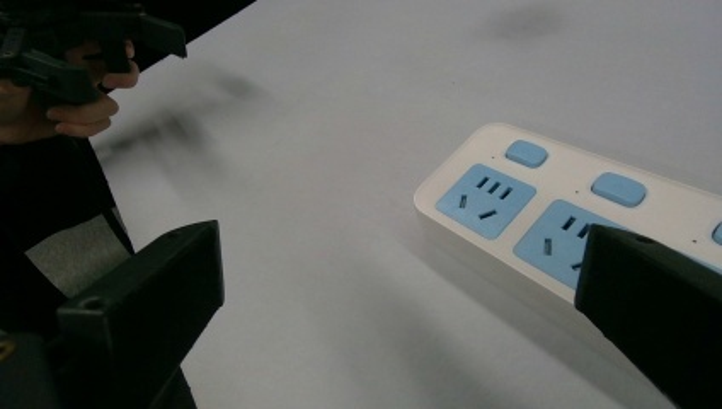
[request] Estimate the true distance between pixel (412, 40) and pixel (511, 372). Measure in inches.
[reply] ~11.3 inches
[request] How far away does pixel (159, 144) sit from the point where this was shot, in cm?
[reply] About 37.6 centimeters.
